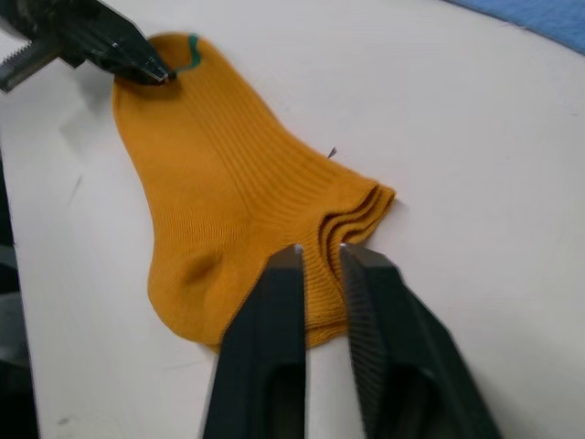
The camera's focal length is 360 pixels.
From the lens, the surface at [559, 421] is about 0.094 meters away.
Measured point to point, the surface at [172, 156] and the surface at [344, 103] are 0.093 meters apart.
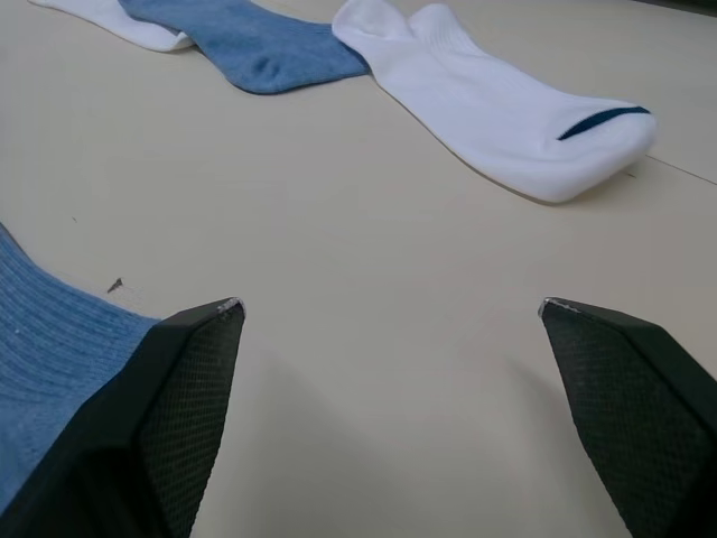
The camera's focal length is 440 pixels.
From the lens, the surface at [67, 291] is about 0.145 meters away.
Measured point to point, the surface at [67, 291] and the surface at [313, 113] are 0.145 meters apart.
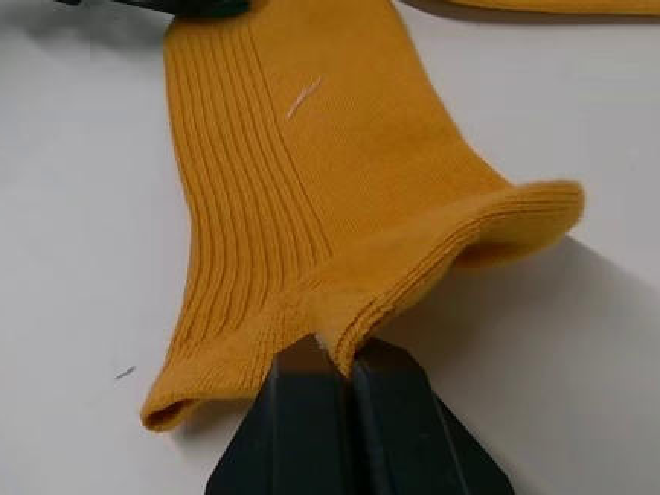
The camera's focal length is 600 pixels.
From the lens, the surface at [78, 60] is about 0.232 meters away.
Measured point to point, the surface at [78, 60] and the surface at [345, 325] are 0.196 meters apart.
